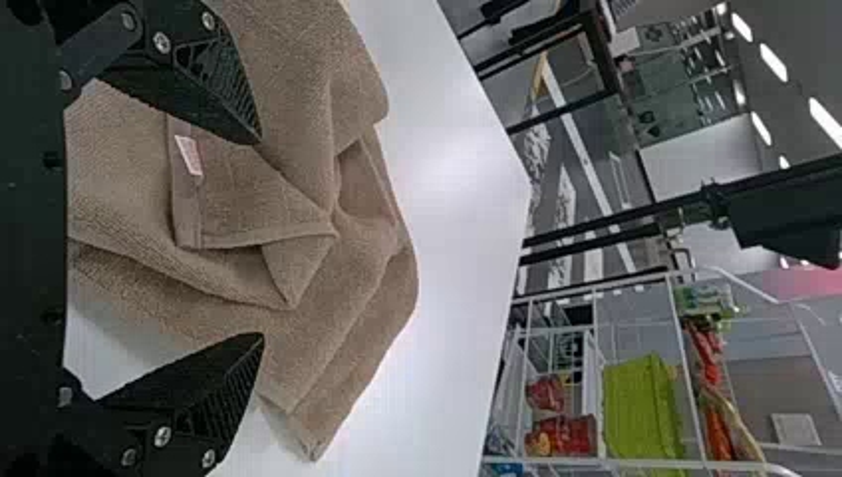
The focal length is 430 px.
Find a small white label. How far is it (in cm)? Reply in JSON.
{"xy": [187, 148], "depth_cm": 26.6}
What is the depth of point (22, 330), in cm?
8.4
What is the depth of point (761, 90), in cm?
782.8
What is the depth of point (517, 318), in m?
2.322
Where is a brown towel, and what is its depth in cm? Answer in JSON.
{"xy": [241, 239], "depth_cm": 27.0}
